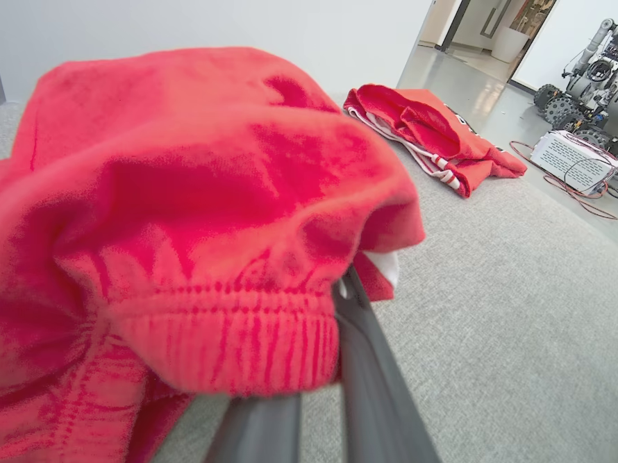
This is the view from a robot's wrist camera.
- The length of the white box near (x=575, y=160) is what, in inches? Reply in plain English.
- The estimated length of the white box near (x=575, y=160) is 13.6 inches.
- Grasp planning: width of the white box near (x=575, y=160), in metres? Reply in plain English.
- The real-world width of the white box near (x=575, y=160) is close to 0.192 metres.
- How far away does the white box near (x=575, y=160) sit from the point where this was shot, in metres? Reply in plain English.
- The depth of the white box near (x=575, y=160) is 1.460 metres.
